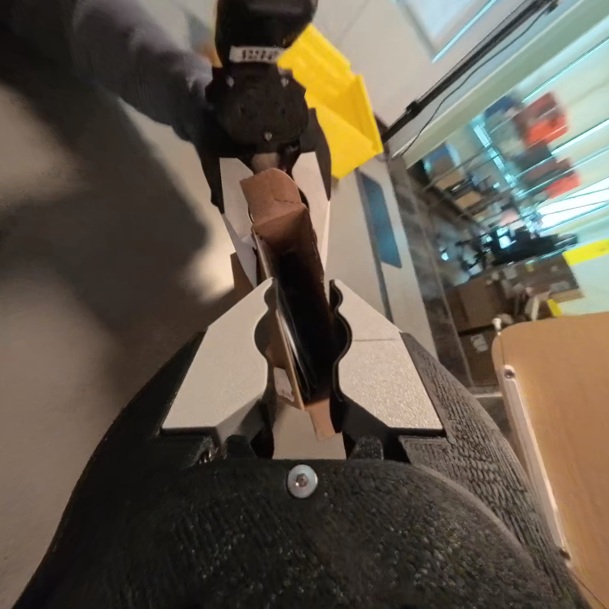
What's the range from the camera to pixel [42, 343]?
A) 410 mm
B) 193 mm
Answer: B) 193 mm
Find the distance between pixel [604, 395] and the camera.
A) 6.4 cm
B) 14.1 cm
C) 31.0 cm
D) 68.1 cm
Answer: C) 31.0 cm
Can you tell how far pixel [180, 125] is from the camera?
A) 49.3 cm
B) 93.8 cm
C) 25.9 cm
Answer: C) 25.9 cm
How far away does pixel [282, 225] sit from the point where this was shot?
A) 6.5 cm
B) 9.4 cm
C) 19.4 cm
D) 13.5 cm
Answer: C) 19.4 cm
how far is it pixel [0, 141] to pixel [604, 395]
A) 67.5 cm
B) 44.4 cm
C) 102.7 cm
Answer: A) 67.5 cm
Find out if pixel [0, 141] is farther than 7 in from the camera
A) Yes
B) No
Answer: A) Yes
